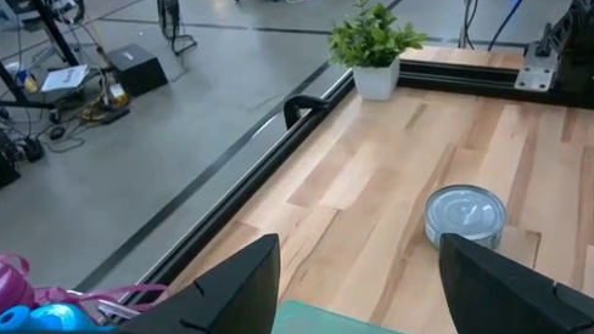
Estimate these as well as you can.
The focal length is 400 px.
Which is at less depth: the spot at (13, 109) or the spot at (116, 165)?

Comparing how far the spot at (13, 109) and the spot at (116, 165) are from the camera, the nearer is the spot at (116, 165).

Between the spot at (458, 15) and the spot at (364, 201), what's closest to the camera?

Between the spot at (458, 15) and the spot at (364, 201), the one that comes first in depth is the spot at (364, 201).

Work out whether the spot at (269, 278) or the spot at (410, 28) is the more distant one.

Between the spot at (269, 278) and the spot at (410, 28), the more distant from the lens is the spot at (410, 28).

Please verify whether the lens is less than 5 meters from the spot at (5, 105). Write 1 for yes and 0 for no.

1

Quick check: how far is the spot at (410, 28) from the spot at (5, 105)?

Between the spot at (410, 28) and the spot at (5, 105), the distance is 3.38 meters.

